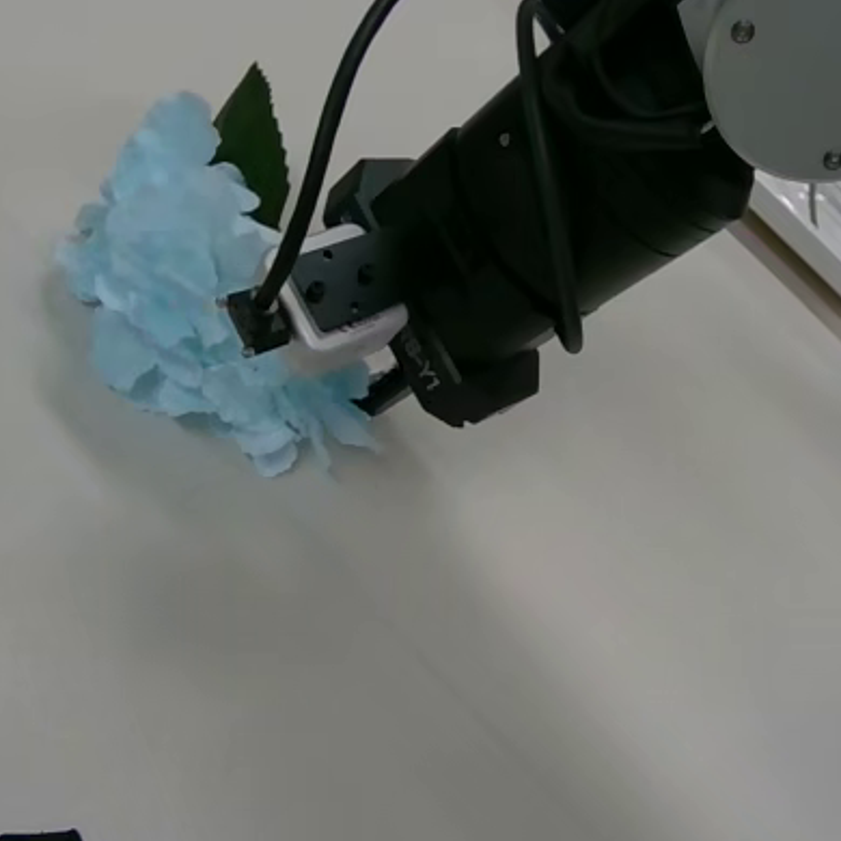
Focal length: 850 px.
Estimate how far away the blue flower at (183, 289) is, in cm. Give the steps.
True size ≈ 14.6 cm
Endpoints: (113, 172), (290, 467)
Size in pixels = √((290 - 113)² + (467 - 172)²) = 344 px
Distance = focal length × true size / size in pixels = 850 × 14.6 / 344 = 36.1 cm
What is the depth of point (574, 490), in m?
0.46
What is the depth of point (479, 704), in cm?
37.3
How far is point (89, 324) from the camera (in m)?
0.38
